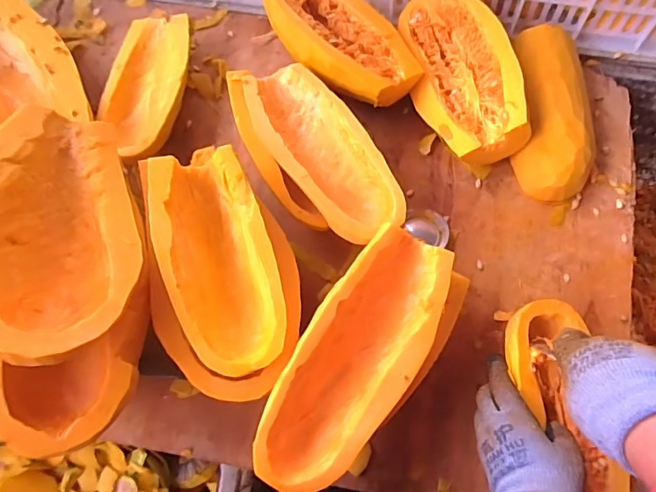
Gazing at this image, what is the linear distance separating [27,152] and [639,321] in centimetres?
72.7

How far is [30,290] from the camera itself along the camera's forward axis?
0.409 metres

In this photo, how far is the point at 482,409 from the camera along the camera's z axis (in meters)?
0.424

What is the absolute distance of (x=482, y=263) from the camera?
0.520 meters

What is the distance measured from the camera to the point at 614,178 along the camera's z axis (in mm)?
546

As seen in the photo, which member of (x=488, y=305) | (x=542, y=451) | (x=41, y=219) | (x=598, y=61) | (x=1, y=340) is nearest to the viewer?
(x=1, y=340)

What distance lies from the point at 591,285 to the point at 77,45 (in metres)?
0.714

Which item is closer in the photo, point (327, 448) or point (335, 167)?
point (327, 448)

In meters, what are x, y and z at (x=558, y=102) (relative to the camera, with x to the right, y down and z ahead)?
(0.265, -0.161, 0.525)

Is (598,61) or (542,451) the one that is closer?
(542,451)

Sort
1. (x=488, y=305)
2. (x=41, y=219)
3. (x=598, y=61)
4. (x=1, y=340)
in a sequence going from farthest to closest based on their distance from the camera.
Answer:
1. (x=598, y=61)
2. (x=488, y=305)
3. (x=41, y=219)
4. (x=1, y=340)

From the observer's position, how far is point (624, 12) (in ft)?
1.861

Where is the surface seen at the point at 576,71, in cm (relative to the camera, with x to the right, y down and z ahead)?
(30.0, -20.8, 55.6)

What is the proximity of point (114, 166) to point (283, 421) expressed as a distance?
29.5cm

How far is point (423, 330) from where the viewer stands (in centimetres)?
41.2

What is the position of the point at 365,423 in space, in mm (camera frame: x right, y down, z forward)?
(34, 155, 397)

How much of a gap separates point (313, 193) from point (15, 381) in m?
0.296

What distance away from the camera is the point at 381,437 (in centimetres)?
46.8

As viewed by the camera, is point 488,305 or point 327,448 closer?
point 327,448

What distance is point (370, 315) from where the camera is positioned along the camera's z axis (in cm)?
44.7

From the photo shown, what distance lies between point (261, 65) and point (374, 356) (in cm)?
41.1

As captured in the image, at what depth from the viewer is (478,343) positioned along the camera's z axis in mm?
491

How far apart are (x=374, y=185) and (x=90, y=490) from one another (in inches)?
18.99
